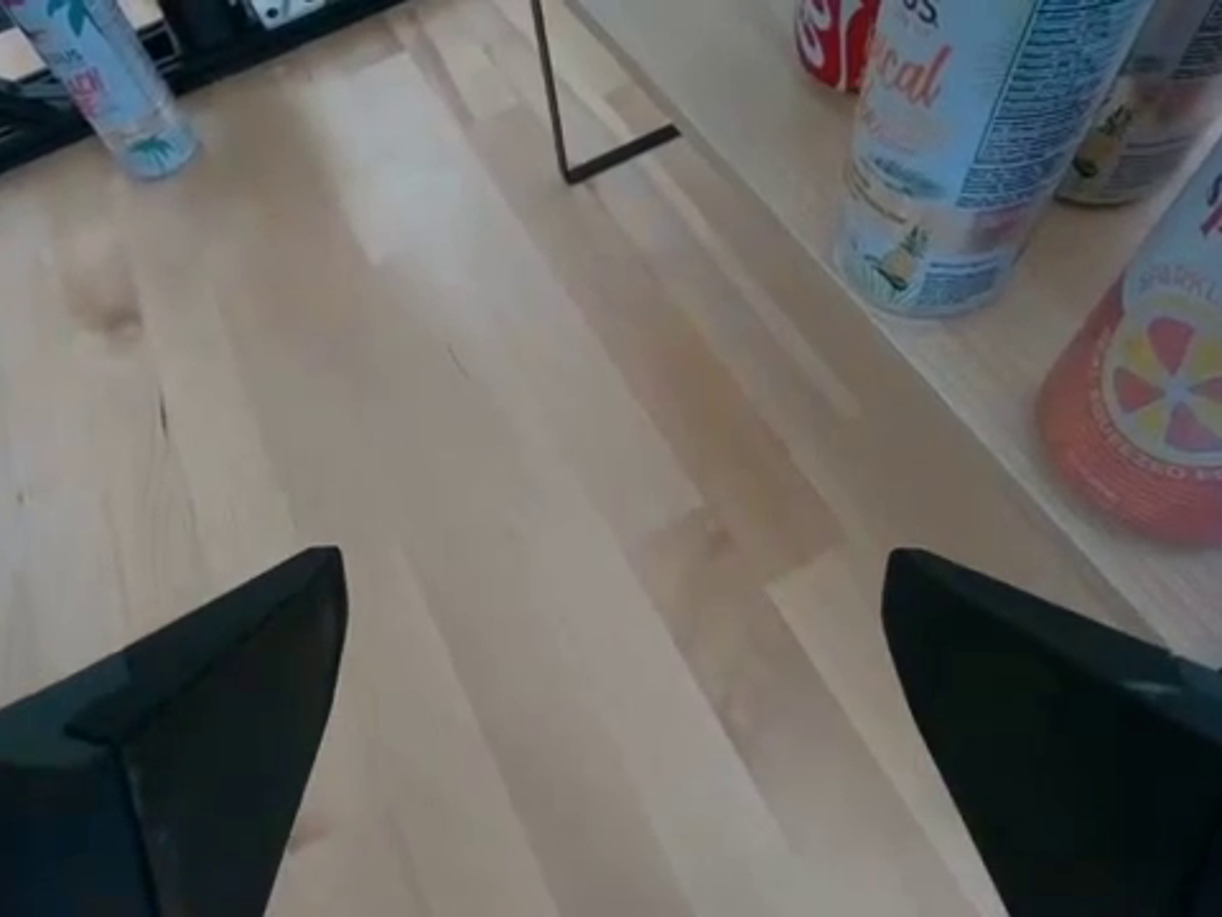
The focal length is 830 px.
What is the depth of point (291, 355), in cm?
48.2
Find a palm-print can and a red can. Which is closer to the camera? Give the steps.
Palm-print can: at (128, 90), depth ≈ 52.2 cm
Red can: at (846, 36), depth ≈ 28.9 cm
Compare the depths: 28.9 < 52.2
Closer to the camera: red can
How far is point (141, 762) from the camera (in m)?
0.060
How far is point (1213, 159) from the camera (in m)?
0.160
